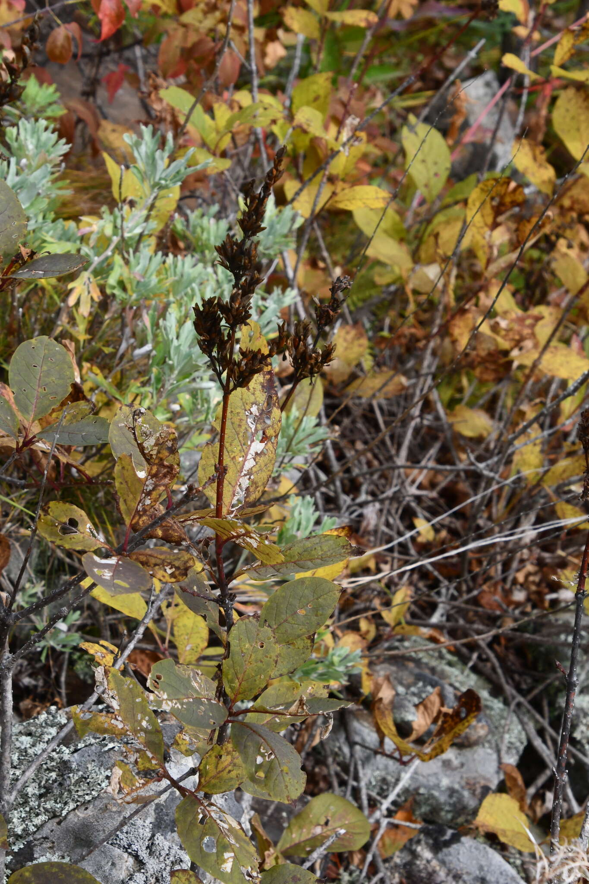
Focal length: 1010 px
Identify the one closer to the camera: the leaf with white spots at pixel <244, 444> or the oval leaf at pixel <325, 826>.
Answer:
The leaf with white spots.
distance from the leaf with white spots at pixel <244, 444> to the oval leaf at pixel <325, 826>?
Answer:
About 0.241 metres.
depth from camera for the yellow leaf at pixel <426, 157>
Answer:
The camera is 0.859 metres from the yellow leaf at pixel <426, 157>.
Need depth of the gray rock at pixel <449, 770> from the camera.
Answer:
About 0.699 metres.
Camera-to-spot at pixel <185, 281> range?
Answer:
Its depth is about 0.637 metres.
How much farther from the camera is the spot at pixel <406, 693> than the spot at pixel <256, 411>?
Answer:
Something like 0.262 metres.
Tell me the distance from the viewpoint to the spot at pixel <533, 475>.
Answer:
0.800 metres from the camera.
what's the real distance the spot at pixel <406, 693> to the yellow leaf at pixel <426, 157>
Answer:
approx 0.445 metres
